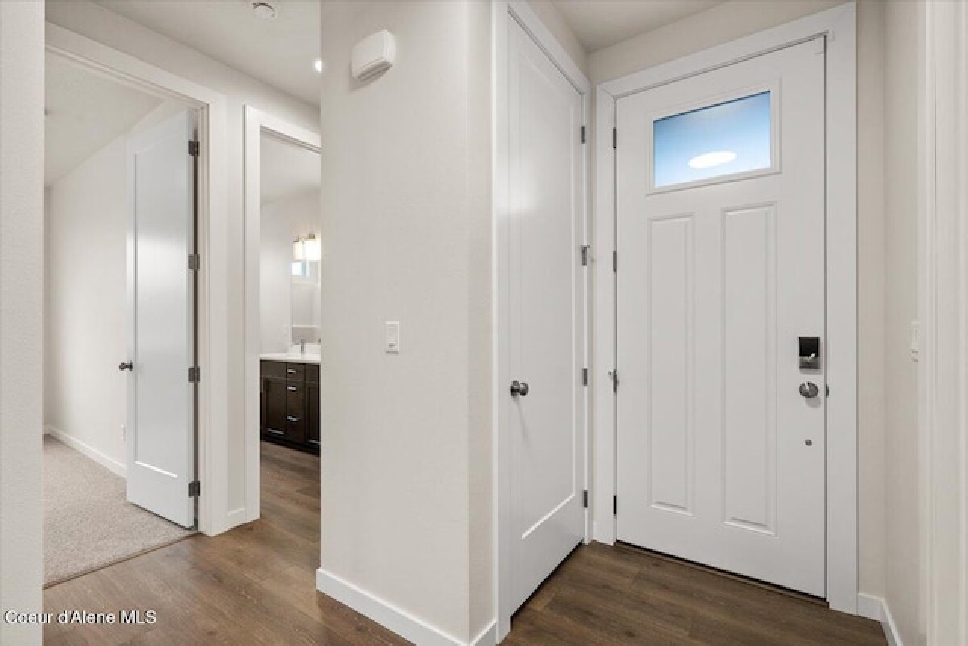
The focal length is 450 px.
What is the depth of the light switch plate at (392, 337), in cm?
175.8
